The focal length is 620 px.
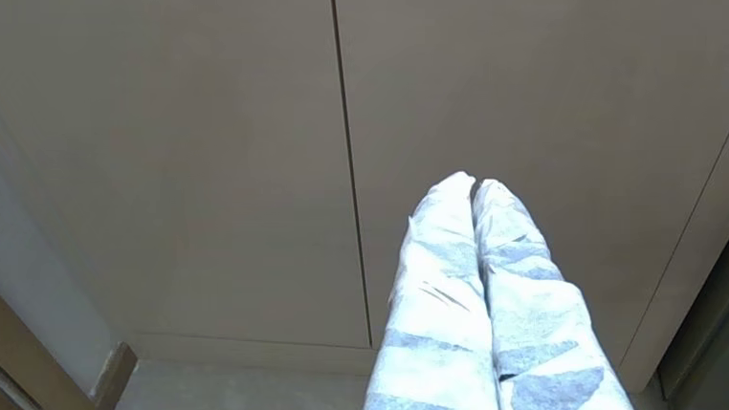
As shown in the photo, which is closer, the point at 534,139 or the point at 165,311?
the point at 534,139

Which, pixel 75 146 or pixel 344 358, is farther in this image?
pixel 344 358

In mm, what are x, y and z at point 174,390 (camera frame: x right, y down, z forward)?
(-364, 352, 1223)

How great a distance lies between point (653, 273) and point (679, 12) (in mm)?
422

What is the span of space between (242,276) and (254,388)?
0.30 metres

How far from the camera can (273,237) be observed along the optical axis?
3.097 feet

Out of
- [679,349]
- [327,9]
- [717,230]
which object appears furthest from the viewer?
[679,349]

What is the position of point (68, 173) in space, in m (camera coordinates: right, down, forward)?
(-0.400, -0.043, 0.889)

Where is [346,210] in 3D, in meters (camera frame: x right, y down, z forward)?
(-0.027, 0.006, 0.886)

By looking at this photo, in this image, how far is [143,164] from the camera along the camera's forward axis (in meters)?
0.86

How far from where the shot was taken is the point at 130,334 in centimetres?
120.4

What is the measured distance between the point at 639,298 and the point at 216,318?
0.71m

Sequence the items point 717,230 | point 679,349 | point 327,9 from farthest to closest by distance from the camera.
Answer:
point 679,349 > point 717,230 > point 327,9

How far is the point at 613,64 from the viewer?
66.7cm

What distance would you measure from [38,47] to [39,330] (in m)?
0.46

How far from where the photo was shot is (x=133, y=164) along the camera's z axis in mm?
867

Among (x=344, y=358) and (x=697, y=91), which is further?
(x=344, y=358)

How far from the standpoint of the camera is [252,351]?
1.20 metres

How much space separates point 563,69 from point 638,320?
1.660ft

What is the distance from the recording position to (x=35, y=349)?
981 mm

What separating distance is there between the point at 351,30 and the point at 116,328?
0.79m

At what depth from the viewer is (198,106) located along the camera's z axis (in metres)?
0.78

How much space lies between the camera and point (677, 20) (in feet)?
2.04
